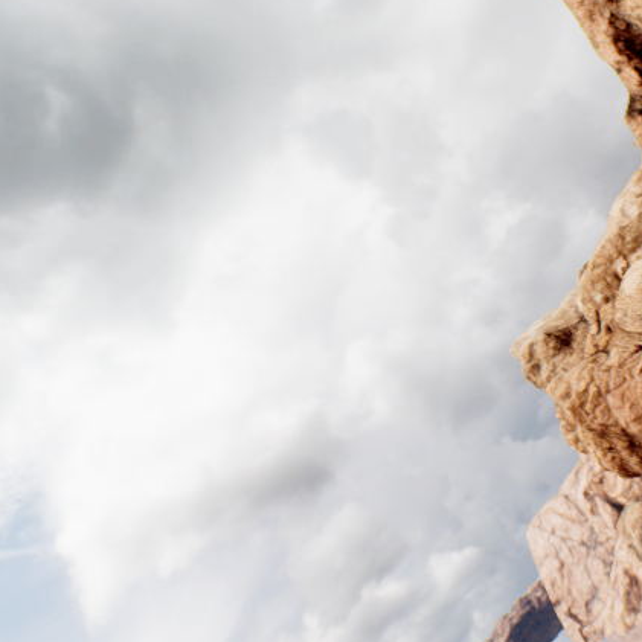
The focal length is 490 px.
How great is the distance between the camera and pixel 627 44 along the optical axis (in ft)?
48.9

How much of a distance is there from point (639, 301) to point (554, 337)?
51.9 ft

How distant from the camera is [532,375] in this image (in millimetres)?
72967

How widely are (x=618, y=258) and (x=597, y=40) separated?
51.9 metres

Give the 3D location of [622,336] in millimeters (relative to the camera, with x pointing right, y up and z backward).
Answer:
(35538, -1251, -56503)

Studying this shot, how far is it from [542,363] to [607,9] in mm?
63470

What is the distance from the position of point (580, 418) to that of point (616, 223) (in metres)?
24.4

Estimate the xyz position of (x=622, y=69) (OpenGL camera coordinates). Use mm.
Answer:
(10251, 8430, -15328)

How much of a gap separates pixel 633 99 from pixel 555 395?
56104 mm

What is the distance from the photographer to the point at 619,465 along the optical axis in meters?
59.0

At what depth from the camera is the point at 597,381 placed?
57337 millimetres

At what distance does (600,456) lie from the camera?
60450 mm

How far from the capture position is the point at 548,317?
75983mm

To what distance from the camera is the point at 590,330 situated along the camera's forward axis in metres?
63.8

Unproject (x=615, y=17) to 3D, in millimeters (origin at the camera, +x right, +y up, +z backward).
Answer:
(9703, 9839, -14694)

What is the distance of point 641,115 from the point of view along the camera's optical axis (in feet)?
53.1

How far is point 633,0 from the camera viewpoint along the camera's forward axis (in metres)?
13.2

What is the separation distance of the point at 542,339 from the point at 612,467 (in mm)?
18586
